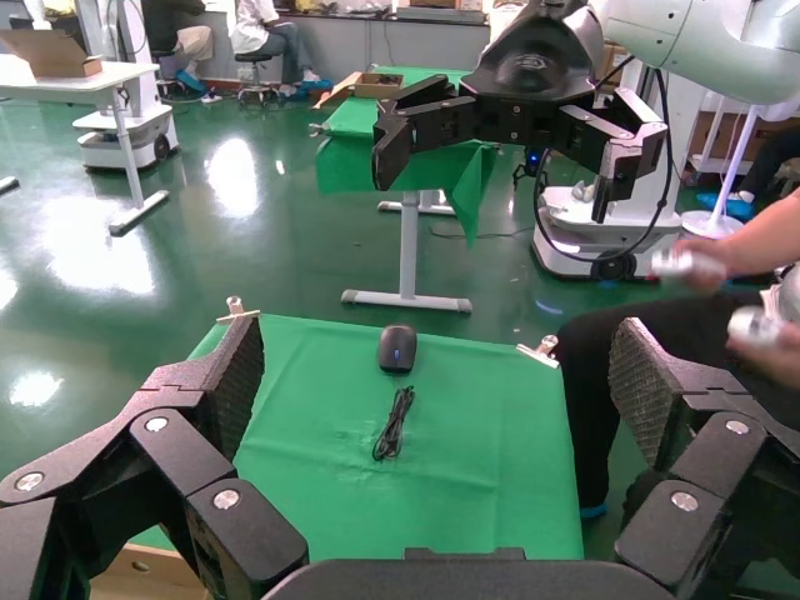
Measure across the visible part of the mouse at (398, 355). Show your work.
Real size ≈ 8.0 cm
Edges: (398, 325), (398, 373)
Size in pixels = 373 − 325 = 48 px
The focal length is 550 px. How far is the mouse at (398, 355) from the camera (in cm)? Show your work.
Depth = focal length × real size ÷ size in pixels = 550 × 8.0 ÷ 48 = 91.7 cm
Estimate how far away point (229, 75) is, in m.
5.188
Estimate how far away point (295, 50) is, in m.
4.960
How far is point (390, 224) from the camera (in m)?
3.106
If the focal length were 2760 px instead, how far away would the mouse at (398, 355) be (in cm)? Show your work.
Depth = focal length × real size ÷ size in pixels = 2760 × 8.0 ÷ 48 = 460.0 cm
